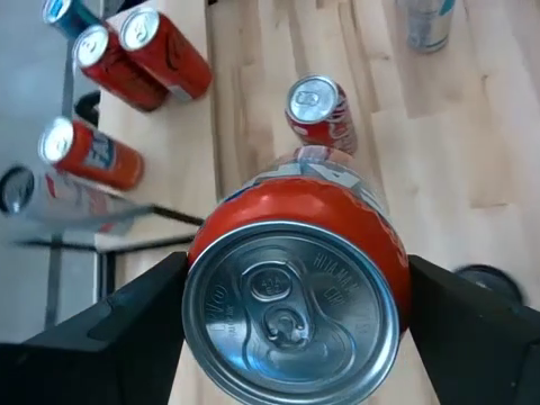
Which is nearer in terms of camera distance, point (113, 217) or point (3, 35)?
point (113, 217)

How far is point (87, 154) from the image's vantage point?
16.48 inches

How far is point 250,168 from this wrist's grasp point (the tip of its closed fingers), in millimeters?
409

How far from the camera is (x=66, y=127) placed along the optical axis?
1.354 feet

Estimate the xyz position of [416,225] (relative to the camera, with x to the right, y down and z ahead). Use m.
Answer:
(0.169, 0.027, 0.422)

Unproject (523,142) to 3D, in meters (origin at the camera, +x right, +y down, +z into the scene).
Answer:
(0.280, -0.067, 0.405)

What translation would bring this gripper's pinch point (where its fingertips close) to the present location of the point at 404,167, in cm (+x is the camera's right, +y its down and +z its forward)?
(15.3, -6.3, 33.2)

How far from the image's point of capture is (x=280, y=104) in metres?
0.518

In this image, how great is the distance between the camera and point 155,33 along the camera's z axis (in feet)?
1.308

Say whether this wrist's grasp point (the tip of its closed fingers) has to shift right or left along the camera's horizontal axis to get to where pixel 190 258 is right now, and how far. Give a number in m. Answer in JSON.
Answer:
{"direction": "left", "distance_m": 0.029}

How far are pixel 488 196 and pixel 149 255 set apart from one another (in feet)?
1.468

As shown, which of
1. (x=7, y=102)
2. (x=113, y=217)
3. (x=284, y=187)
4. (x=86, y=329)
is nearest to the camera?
(x=86, y=329)

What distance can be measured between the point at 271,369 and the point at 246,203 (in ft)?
0.143

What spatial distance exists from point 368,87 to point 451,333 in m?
0.449

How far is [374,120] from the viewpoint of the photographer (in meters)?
0.468

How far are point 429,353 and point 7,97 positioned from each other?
2.646 m

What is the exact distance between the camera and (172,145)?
1.665ft

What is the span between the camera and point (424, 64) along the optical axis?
462 mm

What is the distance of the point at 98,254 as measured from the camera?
0.539m

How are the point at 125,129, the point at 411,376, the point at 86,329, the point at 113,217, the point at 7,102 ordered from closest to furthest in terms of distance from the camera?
the point at 86,329
the point at 411,376
the point at 113,217
the point at 125,129
the point at 7,102

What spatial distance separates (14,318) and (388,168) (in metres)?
1.977

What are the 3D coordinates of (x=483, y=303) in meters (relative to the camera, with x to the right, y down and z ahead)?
(0.043, 0.020, 0.073)

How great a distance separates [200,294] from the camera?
0.092 meters

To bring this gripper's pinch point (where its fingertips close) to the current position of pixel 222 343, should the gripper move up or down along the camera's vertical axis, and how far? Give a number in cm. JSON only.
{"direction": "down", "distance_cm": 1.7}

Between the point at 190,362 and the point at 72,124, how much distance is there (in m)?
0.331

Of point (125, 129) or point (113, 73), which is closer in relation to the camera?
point (113, 73)

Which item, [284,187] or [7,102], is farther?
[7,102]
